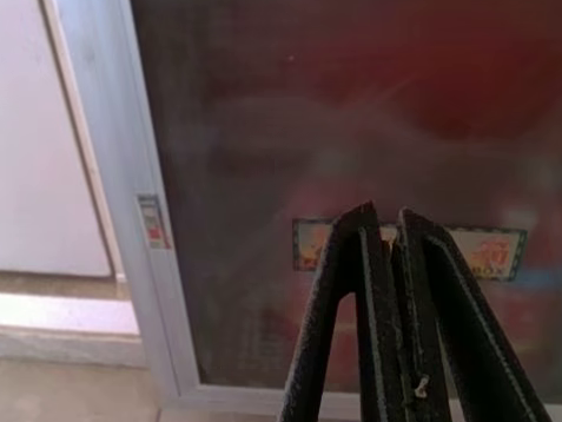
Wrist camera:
Comparing the spot at (x=65, y=264) and the spot at (x=126, y=228), the smaller distance from the camera belongs to the spot at (x=126, y=228).
The distance separating the spot at (x=65, y=264) and the spot at (x=81, y=303) is roughly 7.3 centimetres.
The spot at (x=70, y=349) is at a depth of 145.2 centimetres.
The range from the camera to the spot at (x=233, y=383) is 116.5 centimetres.
The spot at (x=81, y=303) lies at roughly 135.6 centimetres from the camera.
